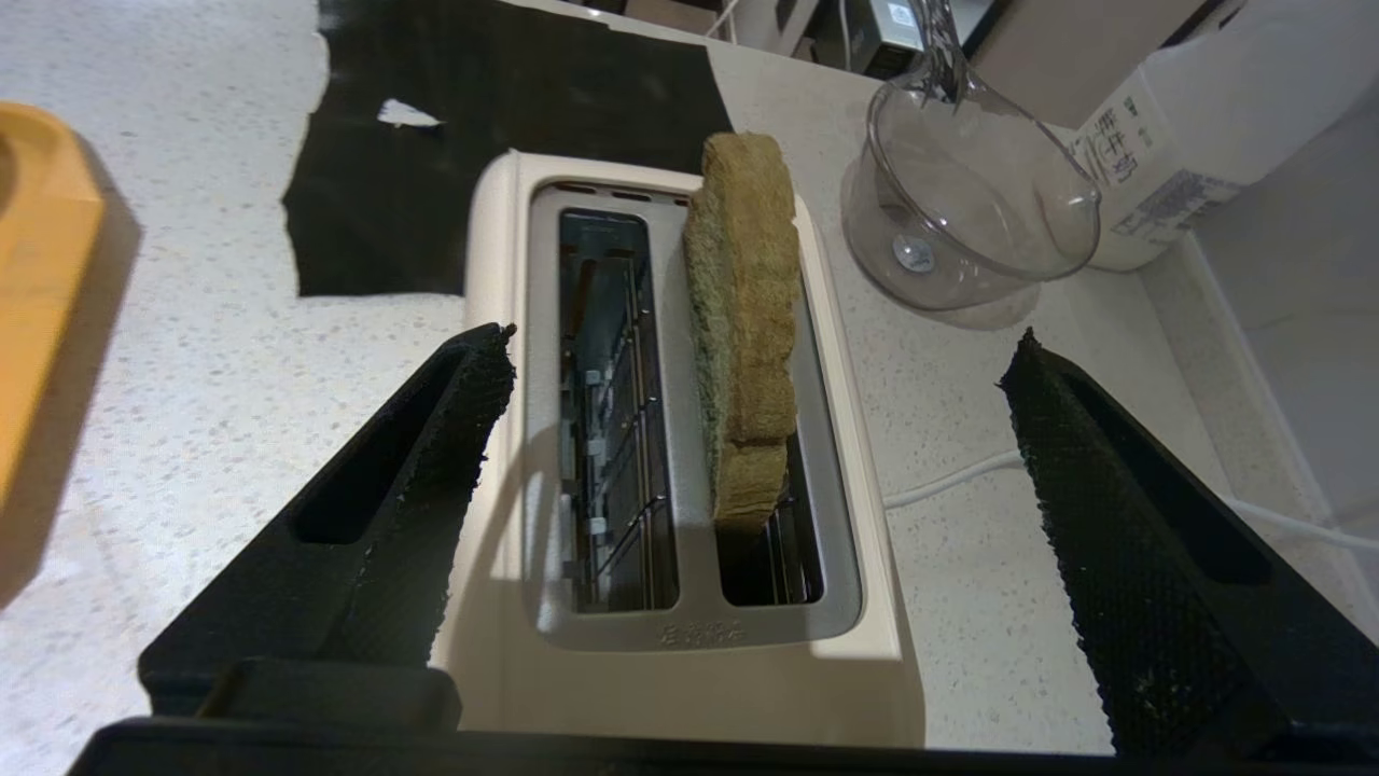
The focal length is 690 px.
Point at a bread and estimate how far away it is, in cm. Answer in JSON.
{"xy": [739, 224], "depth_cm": 16.0}
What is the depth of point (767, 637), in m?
0.180
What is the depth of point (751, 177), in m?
0.165
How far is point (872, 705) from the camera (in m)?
0.178
